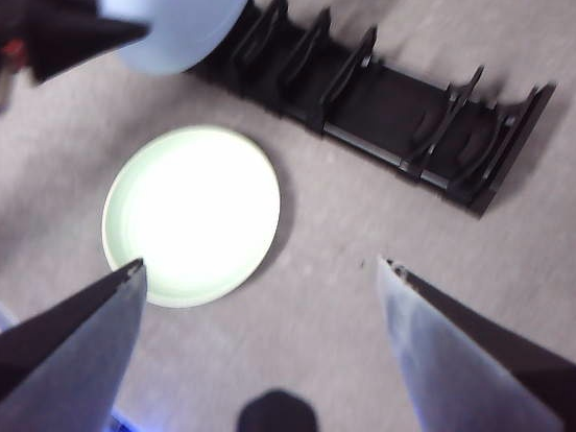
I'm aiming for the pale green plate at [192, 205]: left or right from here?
left
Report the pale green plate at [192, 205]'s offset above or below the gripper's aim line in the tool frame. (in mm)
down by 148
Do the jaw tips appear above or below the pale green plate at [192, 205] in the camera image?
below
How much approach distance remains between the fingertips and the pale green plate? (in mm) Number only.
374
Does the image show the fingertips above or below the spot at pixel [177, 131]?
below
